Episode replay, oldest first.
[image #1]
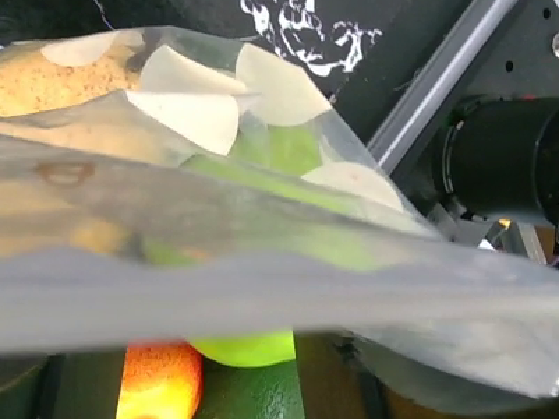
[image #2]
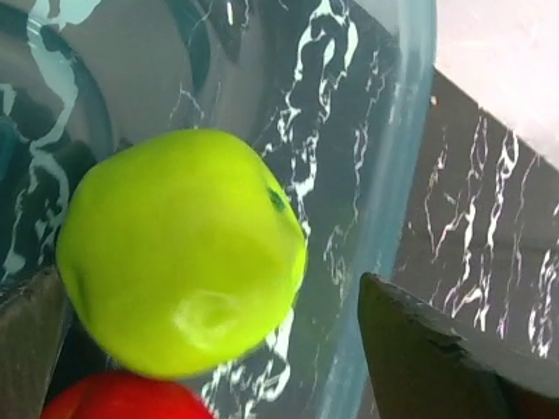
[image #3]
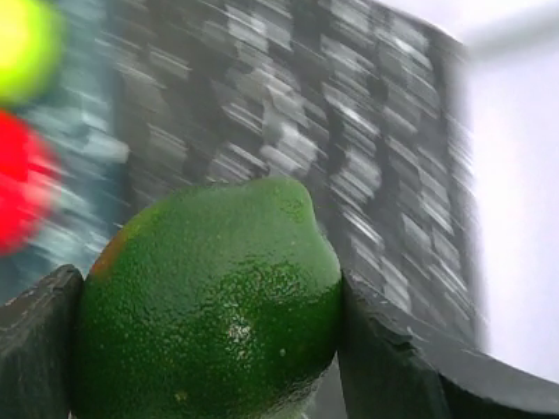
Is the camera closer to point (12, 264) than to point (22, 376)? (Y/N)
N
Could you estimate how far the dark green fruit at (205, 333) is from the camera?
4.3 inches
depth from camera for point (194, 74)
17.6 inches
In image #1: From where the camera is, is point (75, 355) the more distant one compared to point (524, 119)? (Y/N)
N
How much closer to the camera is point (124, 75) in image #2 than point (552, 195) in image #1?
2.0 inches
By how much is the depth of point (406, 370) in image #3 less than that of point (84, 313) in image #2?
2.2 inches
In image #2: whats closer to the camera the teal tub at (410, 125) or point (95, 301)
Point (95, 301)
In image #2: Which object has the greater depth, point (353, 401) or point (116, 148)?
Point (353, 401)
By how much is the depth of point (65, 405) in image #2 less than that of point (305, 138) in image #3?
15.1 inches
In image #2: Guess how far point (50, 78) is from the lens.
7.4 inches
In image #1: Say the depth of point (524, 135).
10.4 inches
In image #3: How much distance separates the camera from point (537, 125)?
30.8 inches
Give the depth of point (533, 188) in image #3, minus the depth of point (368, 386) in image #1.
27.8 inches
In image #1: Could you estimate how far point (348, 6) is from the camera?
10.9 inches
